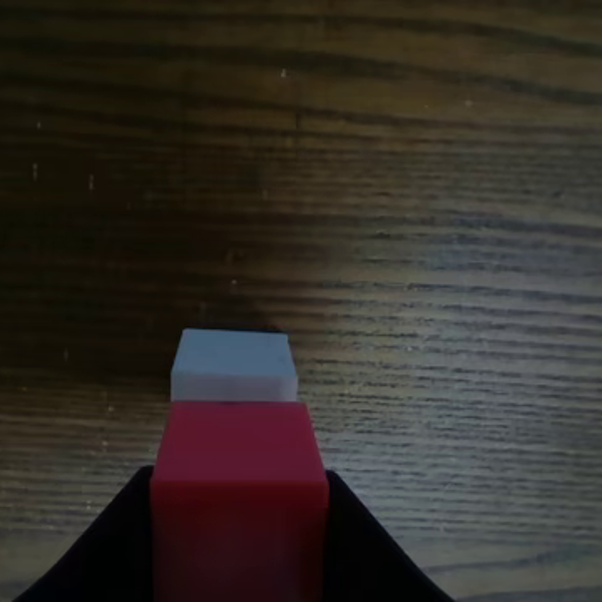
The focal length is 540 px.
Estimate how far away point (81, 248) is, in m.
0.129
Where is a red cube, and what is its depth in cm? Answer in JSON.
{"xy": [241, 514], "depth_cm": 7.8}
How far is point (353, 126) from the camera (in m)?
0.122
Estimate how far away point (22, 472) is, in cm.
14.5
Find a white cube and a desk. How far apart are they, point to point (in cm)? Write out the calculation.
White cube: at (234, 363), depth ≈ 11.8 cm
Desk: at (544, 199), depth ≈ 12.6 cm
Gap across the image ≈ 8.1 cm
Depth gap = 12.6 − 11.8 = 0.8 cm
Distance = √(gap across the image² + depth gap²) = √(8.1² + 0.8²) = 8.1 cm
